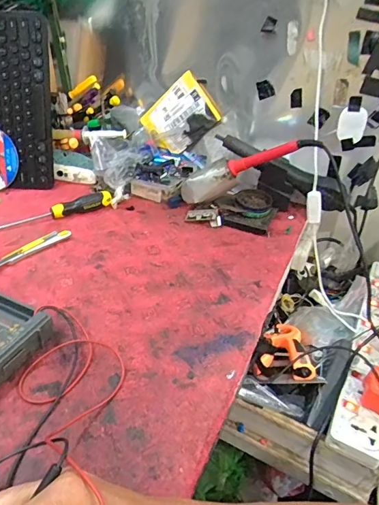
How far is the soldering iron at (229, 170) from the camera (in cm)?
64.1
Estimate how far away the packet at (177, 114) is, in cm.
77.7
